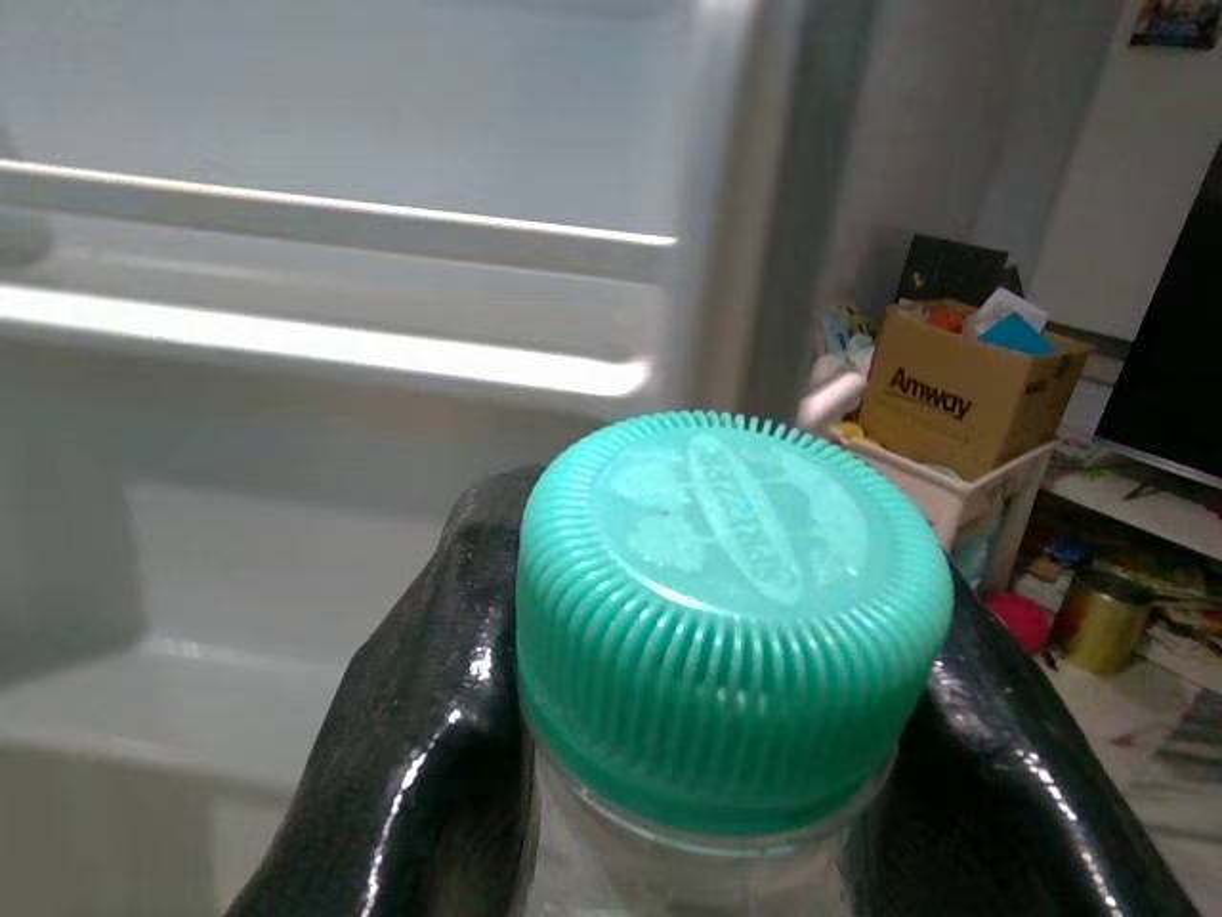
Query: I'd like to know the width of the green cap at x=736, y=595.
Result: About 3.5 centimeters.
